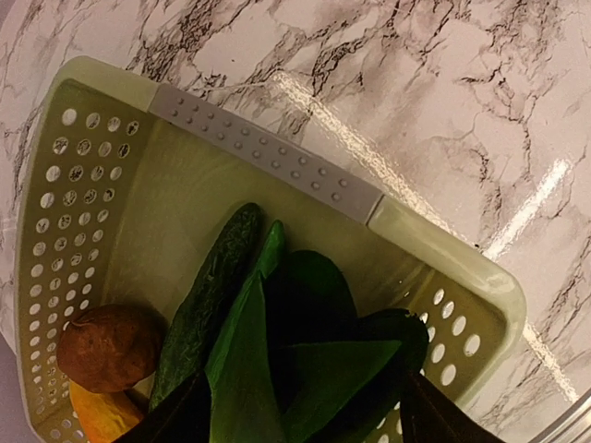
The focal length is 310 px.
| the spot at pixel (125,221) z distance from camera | 188 millimeters |
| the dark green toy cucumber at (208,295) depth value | 160 millimeters |
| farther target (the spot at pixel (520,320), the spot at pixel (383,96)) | the spot at pixel (383,96) |
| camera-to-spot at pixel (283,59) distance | 162 millimeters |
